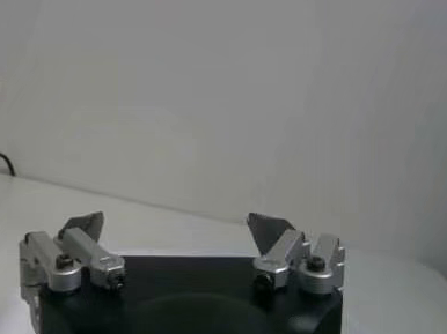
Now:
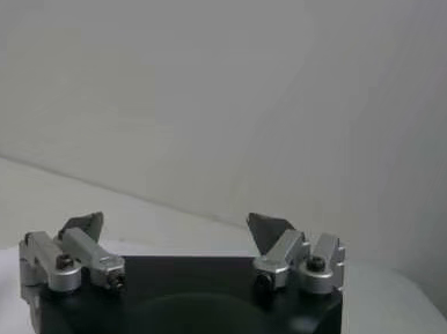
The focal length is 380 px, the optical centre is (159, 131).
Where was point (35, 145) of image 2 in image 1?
[71, 168]
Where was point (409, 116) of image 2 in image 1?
[415, 117]
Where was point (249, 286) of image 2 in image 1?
on the gripper
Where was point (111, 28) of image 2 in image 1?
[135, 57]
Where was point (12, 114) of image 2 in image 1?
[48, 142]
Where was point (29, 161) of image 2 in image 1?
[67, 183]
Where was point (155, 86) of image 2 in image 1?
[179, 106]
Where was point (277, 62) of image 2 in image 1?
[289, 77]
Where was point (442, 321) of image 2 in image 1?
out of view
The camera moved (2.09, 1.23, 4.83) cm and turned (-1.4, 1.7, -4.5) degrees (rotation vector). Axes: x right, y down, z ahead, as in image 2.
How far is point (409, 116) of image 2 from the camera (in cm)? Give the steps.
Same point in image 1: (415, 117)
Lens distortion: small
Corrected for the turn = (415, 117) rotated by (1.4, -1.7, 4.5) degrees = (400, 127)
Parallax in y = 127 - 116 = 11 px
Pixels from centre = 127 - 131 = -4 px
Depth = (focal length · move down - pixels from centre · move ahead) / parallax = (380 · 1.23 - (-4) · 4.83) / 11 = (467.4 - (-19.32)) / 11 = 486.72 / 11 = 44.2 cm
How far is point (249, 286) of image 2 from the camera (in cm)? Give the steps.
Same point in image 1: it moves with the camera, so can't triangulate
Depth by eye ≈ 14.8 cm
